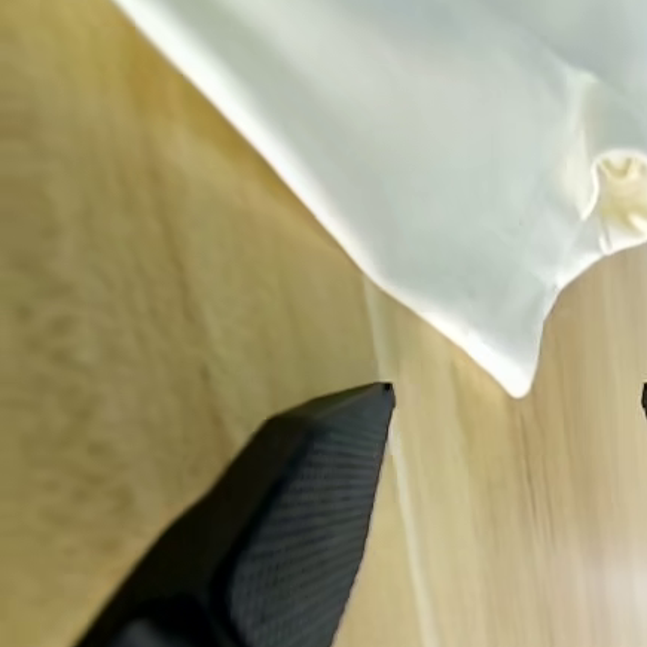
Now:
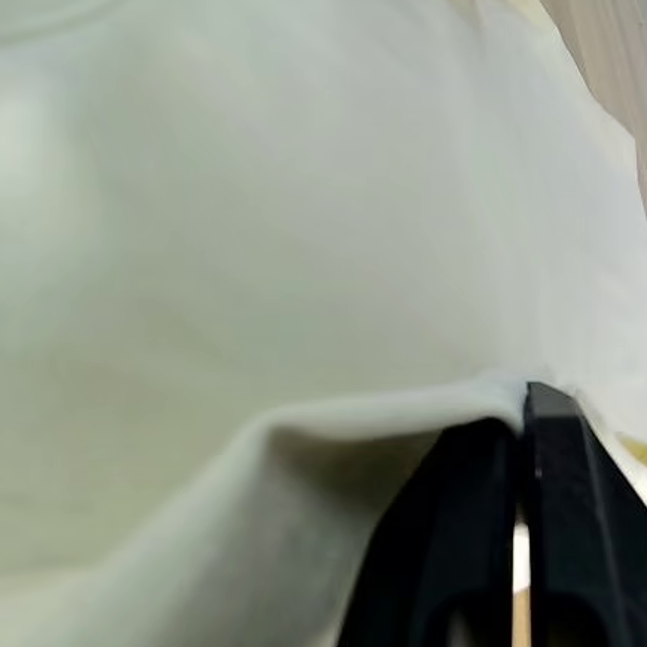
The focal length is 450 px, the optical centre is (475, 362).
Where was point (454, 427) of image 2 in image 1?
on the gripper
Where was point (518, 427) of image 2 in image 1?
on the gripper
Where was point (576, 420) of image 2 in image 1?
on the gripper
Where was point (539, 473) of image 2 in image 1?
on the gripper
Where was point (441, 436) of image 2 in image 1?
on the gripper
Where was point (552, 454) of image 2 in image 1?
on the gripper
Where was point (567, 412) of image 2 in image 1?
on the gripper
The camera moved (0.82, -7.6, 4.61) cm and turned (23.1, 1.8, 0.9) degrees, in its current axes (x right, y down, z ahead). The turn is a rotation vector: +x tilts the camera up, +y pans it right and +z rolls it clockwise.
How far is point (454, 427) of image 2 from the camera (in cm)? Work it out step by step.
Same point in image 1: it moves with the camera, so can't triangulate
Depth by eye ≈ 7.1 cm
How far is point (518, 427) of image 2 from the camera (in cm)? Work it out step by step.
Same point in image 1: it moves with the camera, so can't triangulate
Depth by eye ≈ 7.1 cm
